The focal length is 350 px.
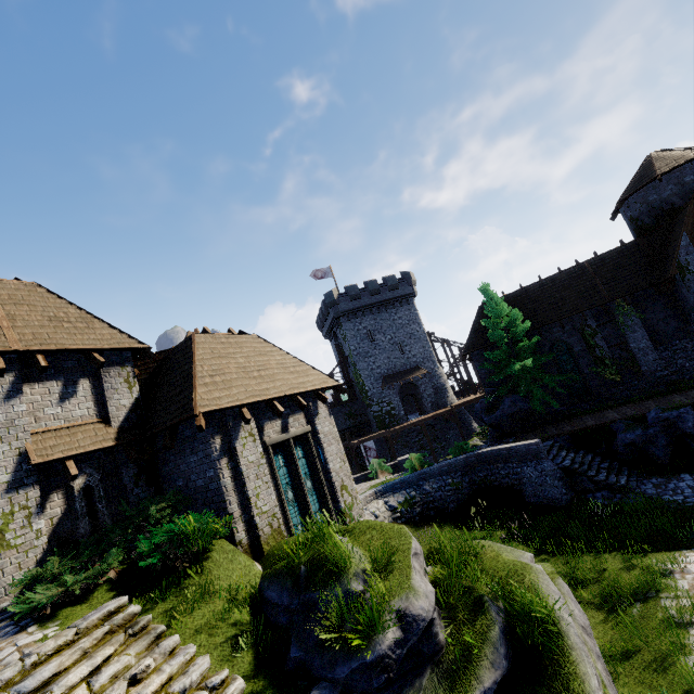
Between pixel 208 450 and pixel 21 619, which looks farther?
pixel 208 450

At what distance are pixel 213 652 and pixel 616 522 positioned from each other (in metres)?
13.4

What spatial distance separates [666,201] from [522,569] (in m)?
24.6

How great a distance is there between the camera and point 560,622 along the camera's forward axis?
5.92 meters

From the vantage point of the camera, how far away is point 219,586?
24.9 feet

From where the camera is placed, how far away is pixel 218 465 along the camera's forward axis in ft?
32.2

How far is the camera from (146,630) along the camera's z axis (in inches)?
255

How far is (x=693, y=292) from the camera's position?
57.6ft

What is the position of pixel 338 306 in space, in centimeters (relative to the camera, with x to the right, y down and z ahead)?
(-96, -478, 4078)

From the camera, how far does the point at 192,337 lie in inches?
487

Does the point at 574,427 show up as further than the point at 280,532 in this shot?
Yes

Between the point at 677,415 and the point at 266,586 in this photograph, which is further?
the point at 677,415

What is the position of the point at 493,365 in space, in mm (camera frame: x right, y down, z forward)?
(9693, 1252, 22891)

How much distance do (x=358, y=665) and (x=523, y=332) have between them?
66.4 ft

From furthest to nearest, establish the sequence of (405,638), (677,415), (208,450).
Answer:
(677,415) > (208,450) > (405,638)

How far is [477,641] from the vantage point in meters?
5.91

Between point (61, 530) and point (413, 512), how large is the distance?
13.4m

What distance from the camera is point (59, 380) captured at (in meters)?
10.1

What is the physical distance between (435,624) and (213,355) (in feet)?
32.1

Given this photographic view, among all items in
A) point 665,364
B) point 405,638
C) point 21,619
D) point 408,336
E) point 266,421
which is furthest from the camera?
point 408,336

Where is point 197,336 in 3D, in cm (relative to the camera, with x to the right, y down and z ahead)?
(-544, -38, 1266)

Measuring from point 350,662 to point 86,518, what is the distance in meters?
8.08

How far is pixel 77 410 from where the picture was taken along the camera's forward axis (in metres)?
10.2
